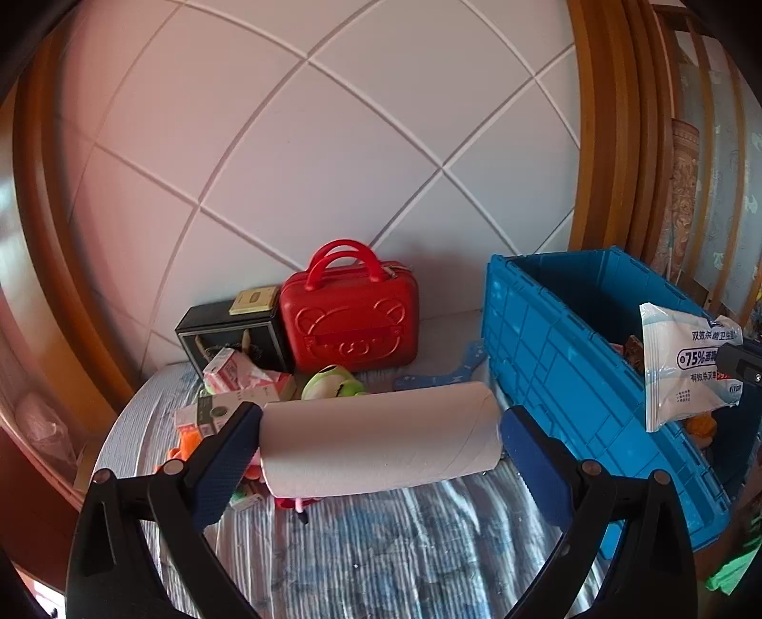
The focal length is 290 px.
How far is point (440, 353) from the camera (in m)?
0.748
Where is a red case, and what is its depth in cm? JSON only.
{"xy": [353, 316], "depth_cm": 60.1}
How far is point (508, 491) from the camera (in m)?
0.425
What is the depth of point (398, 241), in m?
0.729
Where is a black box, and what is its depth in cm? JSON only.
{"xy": [207, 327], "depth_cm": 60.1}
